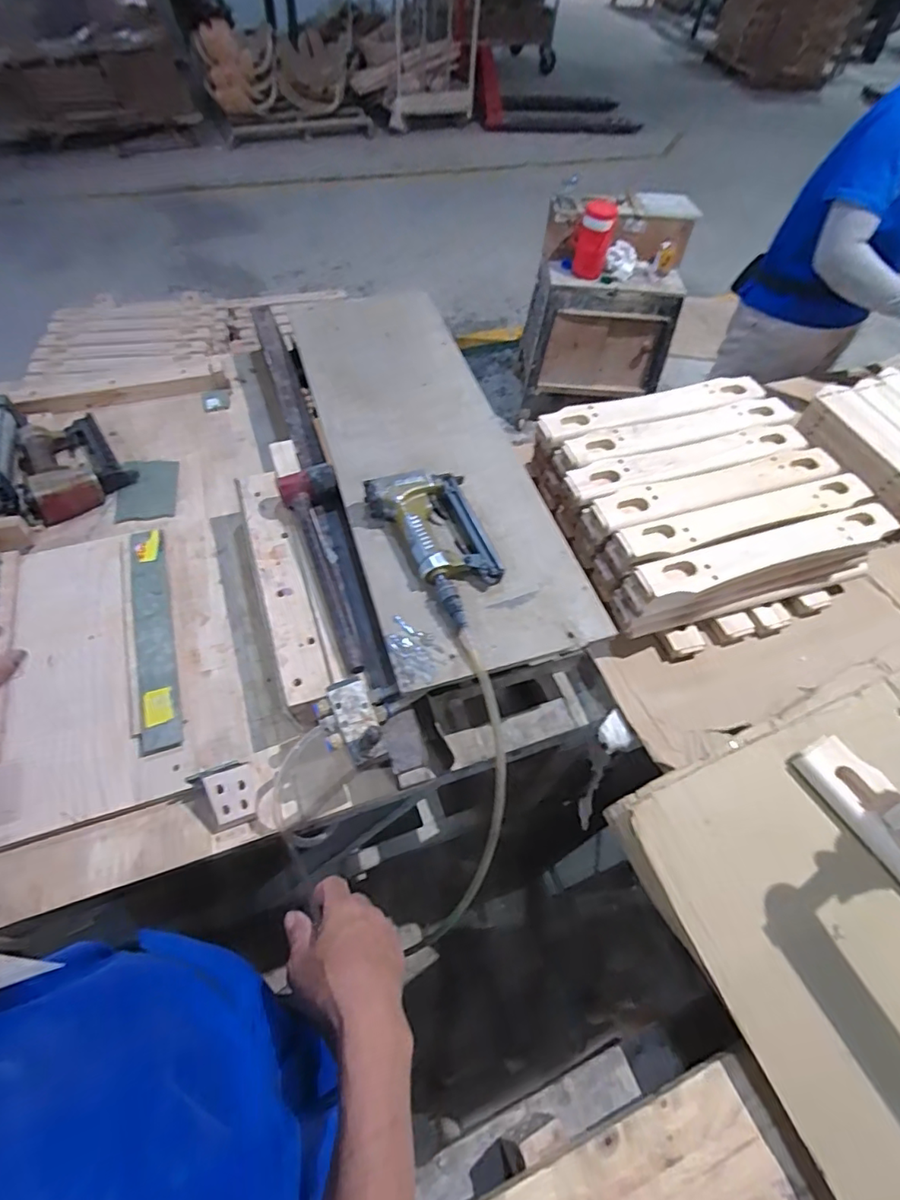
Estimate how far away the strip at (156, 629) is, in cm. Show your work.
Opposite edges: (147, 530), (162, 752)
Physical span ≈ 32.0 cm
Span in pixels = √((162 − 147)² + (752 − 530)²) = 223 px
Focal length ≈ 540 px
Distance = focal length × physical span / span in pixels = 540 × 32.0 / 223 = 77.5 cm
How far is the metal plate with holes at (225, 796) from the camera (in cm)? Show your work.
Opposite edges: (224, 768), (243, 822)
Physical span ≈ 6.8 cm
Span in pixels = √((243 − 224)² + (822 − 768)²) = 57 px
Distance = focal length × physical span / span in pixels = 540 × 6.8 / 57 = 64.4 cm
